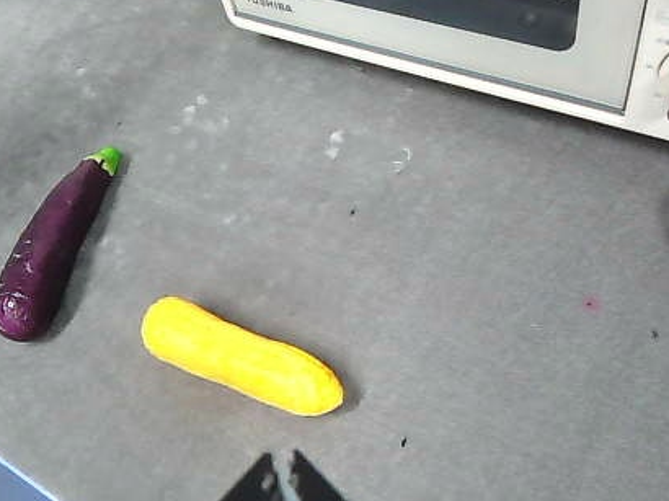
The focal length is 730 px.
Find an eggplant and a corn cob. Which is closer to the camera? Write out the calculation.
Eggplant: at (49, 245), depth ~ 48.6 cm
Corn cob: at (240, 358), depth ~ 41.2 cm
Compare the depths: 41.2 < 48.6
Answer: corn cob
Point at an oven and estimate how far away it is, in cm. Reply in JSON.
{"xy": [513, 4], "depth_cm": 41.2}
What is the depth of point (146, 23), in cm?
62.0
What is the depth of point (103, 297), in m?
0.50
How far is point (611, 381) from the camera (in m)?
0.39
